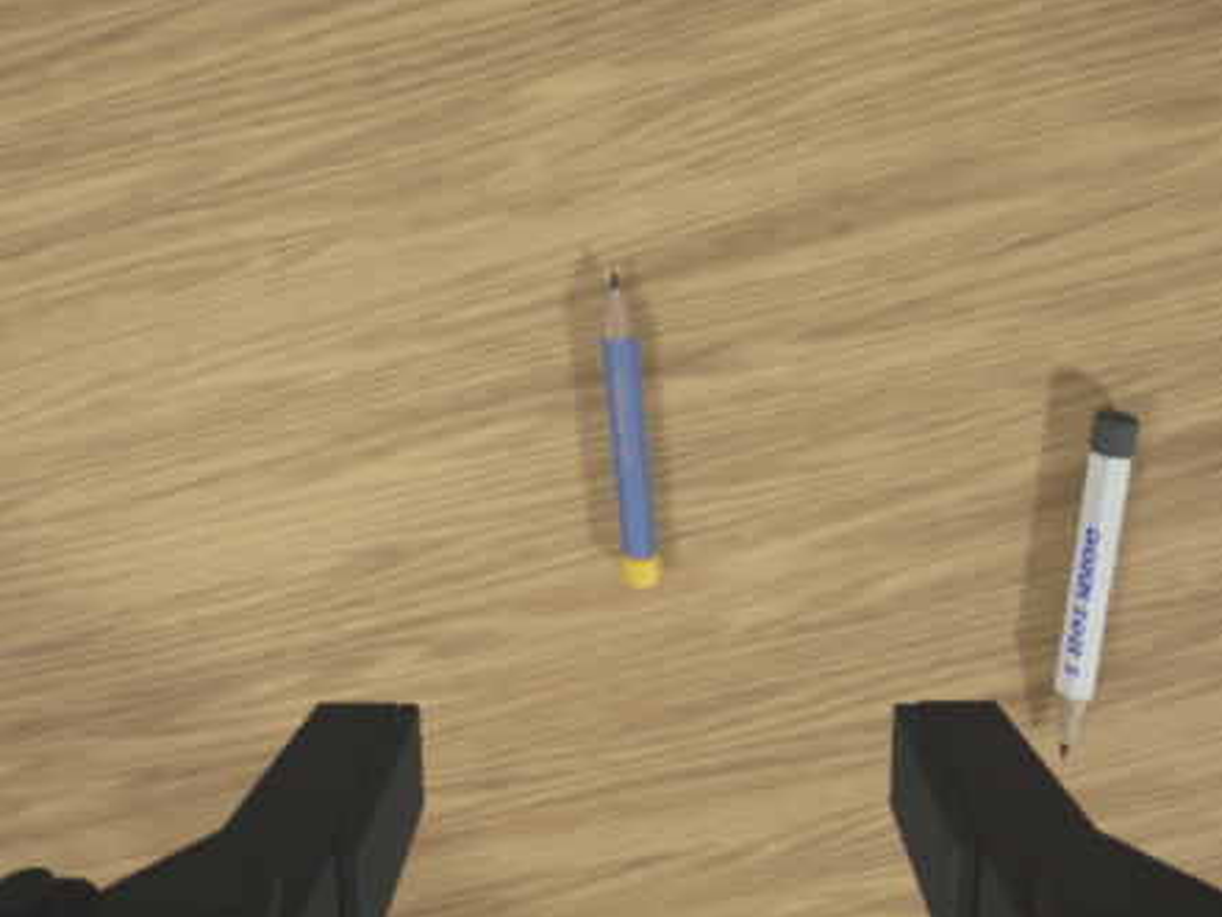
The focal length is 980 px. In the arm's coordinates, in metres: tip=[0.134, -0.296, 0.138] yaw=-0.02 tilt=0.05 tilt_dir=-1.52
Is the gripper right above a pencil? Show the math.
Pencil: at (629, 443)
Going straight down, the gripper lands at: (651, 349)
Gap right in the image ≈ -0.006 m
Gap up in the image ≈ -0.022 m
Image right, in the arm's axes = (cos(yaw), sin(yaw)) = (cos(-0.02), sin(-0.02)) = (1.000, -0.020)
Image up, in the arm's axes = (-sin(yaw), cos(yaw)) = (0.020, 1.000)
Move = gap right * image right + gap up * image up = -0.006 * (1.000, -0.020) + (-0.022) * (0.020, 1.000) = (-0.006, -0.022) m
Target = tip + move = (0.134, -0.296) + (-0.006, -0.022) = (0.128, -0.318) m
Distance to move = sqrt((-0.006)^2 + (-0.022)^2) = 0.023 m
Lined up (within 0.02 m)? 0.023 >= 0.02, so no
